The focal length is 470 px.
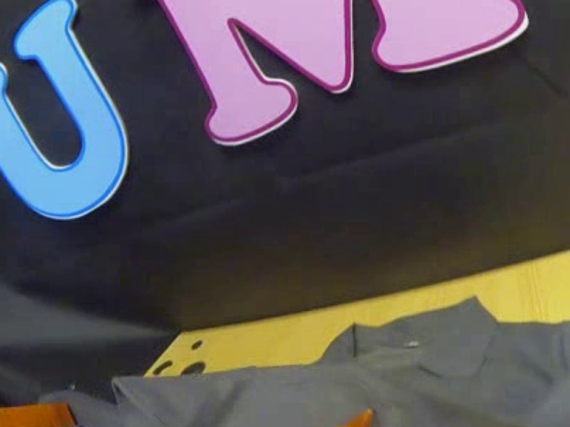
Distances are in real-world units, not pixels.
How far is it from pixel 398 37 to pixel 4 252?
821 millimetres

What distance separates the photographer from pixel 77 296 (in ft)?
2.60

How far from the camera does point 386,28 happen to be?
1.288ft

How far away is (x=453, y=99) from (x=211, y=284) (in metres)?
0.47

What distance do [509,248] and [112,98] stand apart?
54.7 centimetres

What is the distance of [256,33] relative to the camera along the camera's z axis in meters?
0.43

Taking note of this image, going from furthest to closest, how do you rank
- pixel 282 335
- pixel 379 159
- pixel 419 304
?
1. pixel 282 335
2. pixel 419 304
3. pixel 379 159

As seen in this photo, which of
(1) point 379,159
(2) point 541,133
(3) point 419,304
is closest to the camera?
(2) point 541,133

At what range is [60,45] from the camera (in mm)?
495

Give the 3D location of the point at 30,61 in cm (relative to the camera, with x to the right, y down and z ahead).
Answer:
(-35.6, -22.4, 51.1)

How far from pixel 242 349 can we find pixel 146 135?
397 millimetres

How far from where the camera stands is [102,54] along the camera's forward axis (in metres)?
0.50

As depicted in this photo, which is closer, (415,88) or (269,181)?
(415,88)

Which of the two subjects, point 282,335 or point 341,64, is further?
point 282,335

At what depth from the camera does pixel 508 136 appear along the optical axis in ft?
1.41

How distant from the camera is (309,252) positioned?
0.61 m

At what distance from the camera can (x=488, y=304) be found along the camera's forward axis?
1.662ft

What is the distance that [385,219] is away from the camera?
54.3cm

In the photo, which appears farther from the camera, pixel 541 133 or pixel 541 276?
pixel 541 276

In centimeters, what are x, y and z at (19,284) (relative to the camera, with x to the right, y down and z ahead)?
(-57.0, 15.9, 82.8)

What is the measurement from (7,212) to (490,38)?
31.05 inches

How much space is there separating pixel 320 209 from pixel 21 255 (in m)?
0.60

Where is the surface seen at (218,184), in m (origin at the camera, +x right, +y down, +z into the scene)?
(-0.084, -0.041, 0.565)
